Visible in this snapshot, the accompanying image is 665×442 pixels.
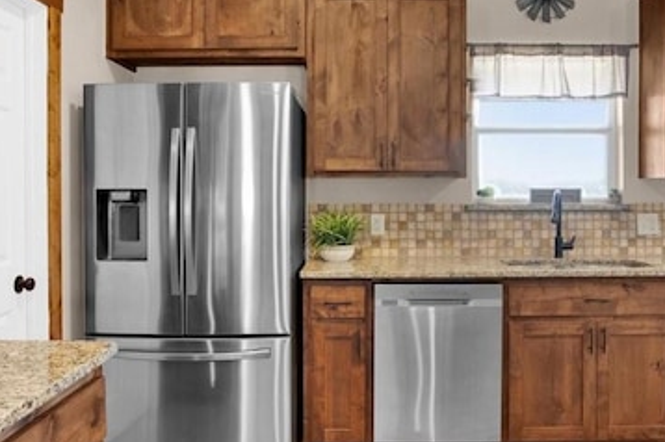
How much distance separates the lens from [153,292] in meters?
2.92

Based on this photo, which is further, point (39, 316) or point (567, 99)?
point (567, 99)

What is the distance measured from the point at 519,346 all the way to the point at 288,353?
112 centimetres

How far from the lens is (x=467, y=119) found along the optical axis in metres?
3.67

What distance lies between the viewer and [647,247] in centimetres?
380

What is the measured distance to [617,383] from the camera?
3.23m

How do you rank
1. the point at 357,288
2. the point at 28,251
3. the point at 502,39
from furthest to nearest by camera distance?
the point at 502,39, the point at 357,288, the point at 28,251

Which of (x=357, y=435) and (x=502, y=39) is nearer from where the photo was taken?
(x=357, y=435)

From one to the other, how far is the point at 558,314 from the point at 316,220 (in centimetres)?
132

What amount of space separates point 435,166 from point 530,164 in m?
0.73

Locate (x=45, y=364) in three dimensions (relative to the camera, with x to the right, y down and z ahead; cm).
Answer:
(-67, 34, 159)

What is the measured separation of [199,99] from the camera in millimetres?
2862

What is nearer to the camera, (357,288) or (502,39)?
(357,288)

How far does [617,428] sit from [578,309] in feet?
1.99

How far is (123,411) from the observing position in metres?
2.97

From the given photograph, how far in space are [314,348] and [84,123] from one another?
1461 mm

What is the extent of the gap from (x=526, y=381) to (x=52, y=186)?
7.64ft

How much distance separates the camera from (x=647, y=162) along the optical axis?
368 cm

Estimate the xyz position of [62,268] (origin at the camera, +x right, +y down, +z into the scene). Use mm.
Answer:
(-1148, 199, 2864)

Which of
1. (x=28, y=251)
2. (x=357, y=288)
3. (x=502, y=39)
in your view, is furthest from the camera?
(x=502, y=39)

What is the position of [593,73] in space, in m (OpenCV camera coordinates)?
(1.50, -0.85, 3.76)

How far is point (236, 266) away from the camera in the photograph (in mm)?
2910

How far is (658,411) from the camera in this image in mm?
3239
